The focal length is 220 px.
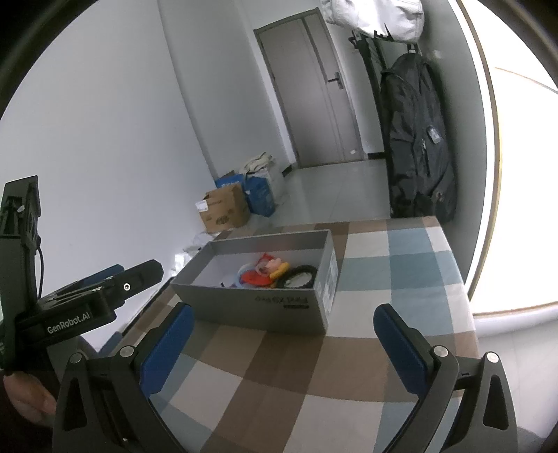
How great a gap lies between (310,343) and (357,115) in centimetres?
244.0

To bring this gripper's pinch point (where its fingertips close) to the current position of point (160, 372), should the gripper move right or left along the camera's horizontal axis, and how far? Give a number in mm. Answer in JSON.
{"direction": "left", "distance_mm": 49}

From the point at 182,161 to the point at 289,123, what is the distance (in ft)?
5.34

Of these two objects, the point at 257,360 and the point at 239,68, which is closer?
the point at 257,360

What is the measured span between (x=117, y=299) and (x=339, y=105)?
2525 millimetres

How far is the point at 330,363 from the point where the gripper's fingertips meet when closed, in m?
0.09

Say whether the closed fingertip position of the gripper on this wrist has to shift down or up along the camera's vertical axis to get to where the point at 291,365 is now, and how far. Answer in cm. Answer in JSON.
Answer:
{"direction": "down", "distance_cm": 7.6}

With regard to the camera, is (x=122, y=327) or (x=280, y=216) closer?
(x=122, y=327)

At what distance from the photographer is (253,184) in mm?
1427

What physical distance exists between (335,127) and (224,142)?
1.33 metres

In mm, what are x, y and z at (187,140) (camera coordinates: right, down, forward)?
(-629, -653, 1174)

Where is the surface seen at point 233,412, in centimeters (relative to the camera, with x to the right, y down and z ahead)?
(-4.4, 14.8, 14.0)

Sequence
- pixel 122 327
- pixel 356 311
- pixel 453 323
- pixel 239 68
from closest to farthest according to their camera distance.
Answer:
pixel 453 323 < pixel 356 311 < pixel 122 327 < pixel 239 68

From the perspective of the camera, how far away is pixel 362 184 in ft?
5.39

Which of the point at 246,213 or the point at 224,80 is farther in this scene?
the point at 224,80

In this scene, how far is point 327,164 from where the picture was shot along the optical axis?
2.43m

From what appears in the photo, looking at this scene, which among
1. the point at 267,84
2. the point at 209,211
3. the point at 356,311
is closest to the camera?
the point at 356,311

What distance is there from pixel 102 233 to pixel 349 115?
2.43m

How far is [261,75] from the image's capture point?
194.9cm

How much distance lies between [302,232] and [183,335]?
187 mm

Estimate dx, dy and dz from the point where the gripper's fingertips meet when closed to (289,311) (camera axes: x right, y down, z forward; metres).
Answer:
(0.003, 0.025, 0.056)

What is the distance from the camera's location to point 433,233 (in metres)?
0.26

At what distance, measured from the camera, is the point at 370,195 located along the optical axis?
1.44m

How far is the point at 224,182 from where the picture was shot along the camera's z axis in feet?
4.59

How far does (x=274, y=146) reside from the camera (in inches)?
88.61

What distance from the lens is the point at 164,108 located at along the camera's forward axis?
0.97 meters

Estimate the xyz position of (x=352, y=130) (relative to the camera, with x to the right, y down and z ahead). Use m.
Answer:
(0.750, -1.251, 2.094)
